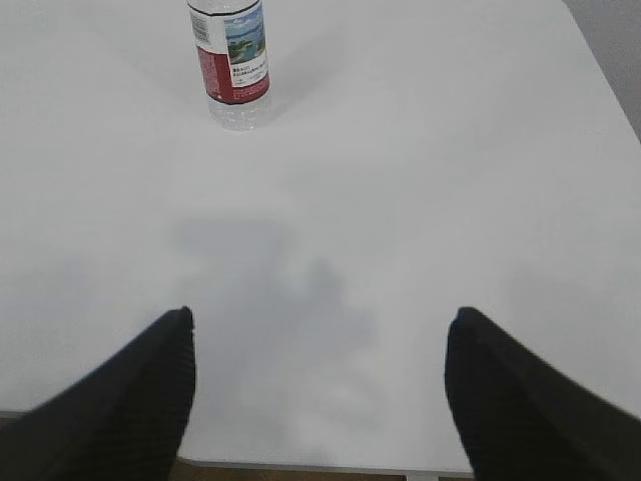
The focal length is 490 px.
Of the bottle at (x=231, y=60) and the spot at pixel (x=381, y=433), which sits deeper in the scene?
The bottle at (x=231, y=60), it's more distant.
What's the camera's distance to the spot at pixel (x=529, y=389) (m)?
About 0.082 metres from the camera.
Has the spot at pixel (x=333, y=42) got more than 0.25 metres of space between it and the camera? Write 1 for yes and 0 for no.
1
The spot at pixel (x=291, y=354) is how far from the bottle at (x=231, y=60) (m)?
My estimate is 0.249 metres.
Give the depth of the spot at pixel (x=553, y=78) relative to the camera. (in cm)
Maybe 54.7 centimetres.
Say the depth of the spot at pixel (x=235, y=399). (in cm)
The spot at pixel (x=235, y=399) sits about 32.8 centimetres away.
